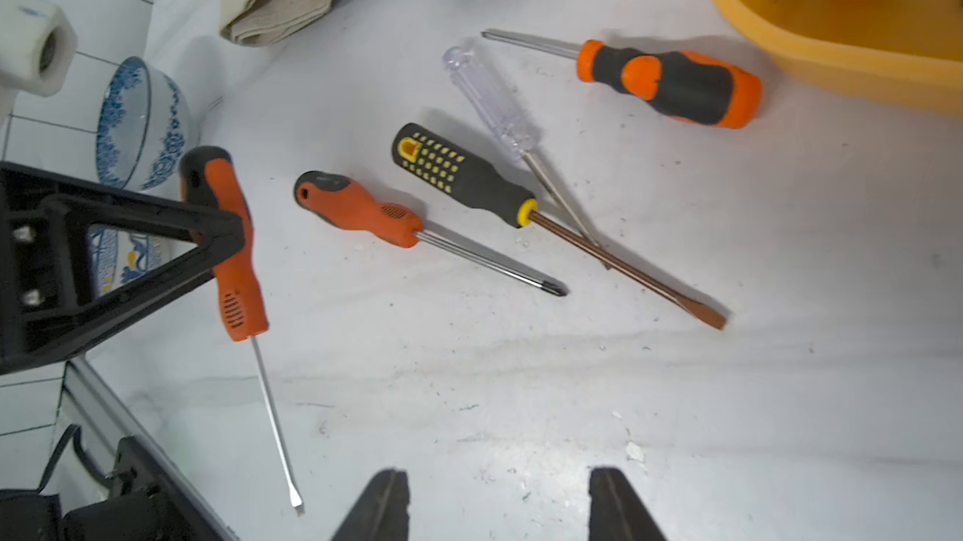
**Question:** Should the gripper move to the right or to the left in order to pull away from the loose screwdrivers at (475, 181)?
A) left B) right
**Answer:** B

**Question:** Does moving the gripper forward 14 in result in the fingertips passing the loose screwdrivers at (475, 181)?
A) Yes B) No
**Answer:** A

